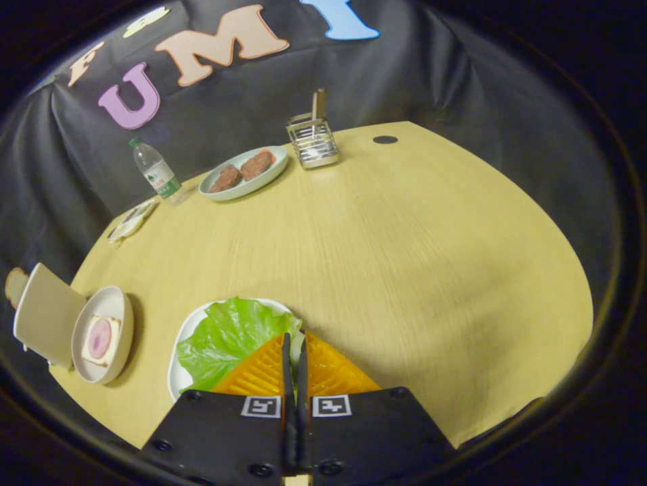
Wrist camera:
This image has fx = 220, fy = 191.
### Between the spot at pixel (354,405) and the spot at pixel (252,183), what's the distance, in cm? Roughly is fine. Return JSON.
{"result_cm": 40}

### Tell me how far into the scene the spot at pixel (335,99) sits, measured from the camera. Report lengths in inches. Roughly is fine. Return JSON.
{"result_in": 22}

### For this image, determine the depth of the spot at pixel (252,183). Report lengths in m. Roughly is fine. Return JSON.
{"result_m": 0.38}

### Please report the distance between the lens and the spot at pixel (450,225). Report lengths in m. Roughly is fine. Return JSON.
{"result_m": 0.24}

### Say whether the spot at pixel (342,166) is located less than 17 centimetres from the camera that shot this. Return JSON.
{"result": false}

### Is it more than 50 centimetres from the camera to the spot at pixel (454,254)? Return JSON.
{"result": false}

